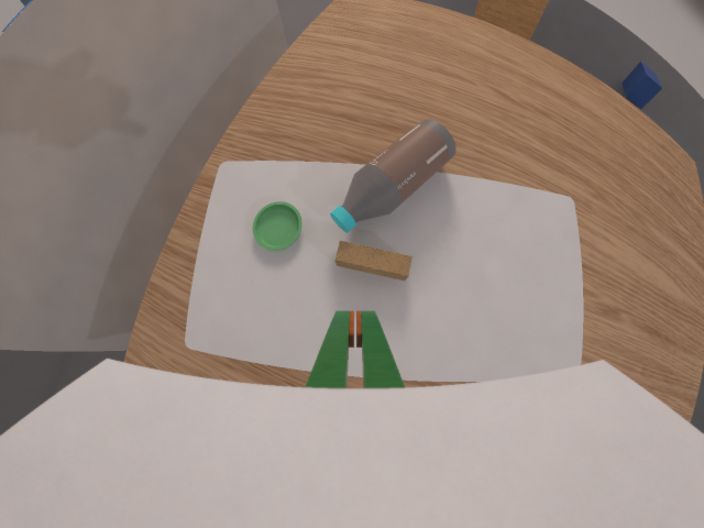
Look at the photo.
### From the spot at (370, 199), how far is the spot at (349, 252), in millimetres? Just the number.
62

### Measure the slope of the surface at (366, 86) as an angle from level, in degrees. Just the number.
0

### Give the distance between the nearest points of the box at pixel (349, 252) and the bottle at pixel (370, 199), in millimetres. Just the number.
11

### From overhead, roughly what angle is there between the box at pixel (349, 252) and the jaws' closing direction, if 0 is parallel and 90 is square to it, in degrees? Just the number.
13

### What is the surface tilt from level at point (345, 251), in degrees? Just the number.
0

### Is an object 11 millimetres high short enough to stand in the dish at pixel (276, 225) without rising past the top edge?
No.

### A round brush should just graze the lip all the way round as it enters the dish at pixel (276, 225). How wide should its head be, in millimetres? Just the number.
57

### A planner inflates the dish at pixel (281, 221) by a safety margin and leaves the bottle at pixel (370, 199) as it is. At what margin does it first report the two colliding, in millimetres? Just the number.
41

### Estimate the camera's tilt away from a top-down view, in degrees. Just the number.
12

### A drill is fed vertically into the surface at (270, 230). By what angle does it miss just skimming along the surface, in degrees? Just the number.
90

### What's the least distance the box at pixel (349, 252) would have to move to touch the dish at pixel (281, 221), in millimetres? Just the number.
53

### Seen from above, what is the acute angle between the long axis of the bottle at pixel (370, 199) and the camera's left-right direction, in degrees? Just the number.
43

